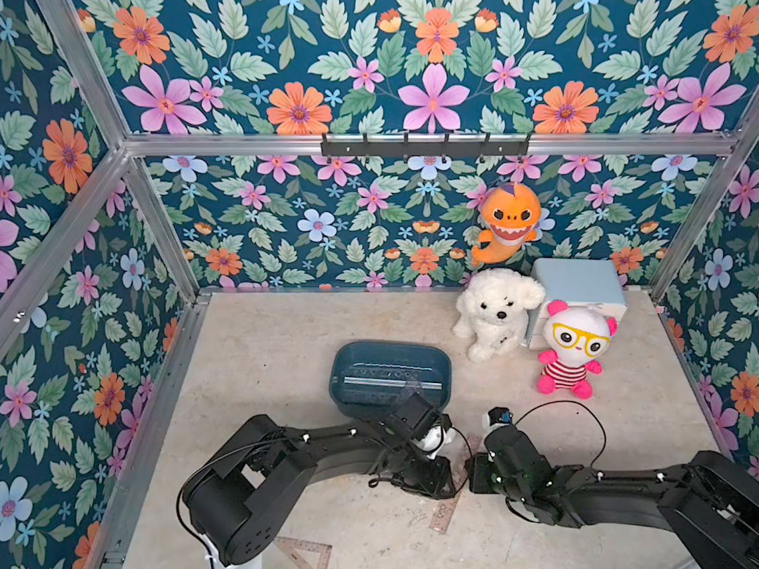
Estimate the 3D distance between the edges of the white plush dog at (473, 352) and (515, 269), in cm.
20.9
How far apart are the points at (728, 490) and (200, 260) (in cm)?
113.5
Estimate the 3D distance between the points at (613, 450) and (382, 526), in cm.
47.5
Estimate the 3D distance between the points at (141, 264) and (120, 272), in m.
0.077
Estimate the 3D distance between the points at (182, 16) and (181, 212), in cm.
41.3
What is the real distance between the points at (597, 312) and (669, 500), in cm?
55.0
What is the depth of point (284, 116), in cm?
92.1
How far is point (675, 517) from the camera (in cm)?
47.6
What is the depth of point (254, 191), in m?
1.053
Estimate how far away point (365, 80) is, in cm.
87.5
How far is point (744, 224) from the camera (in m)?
0.967
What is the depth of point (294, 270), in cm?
122.3
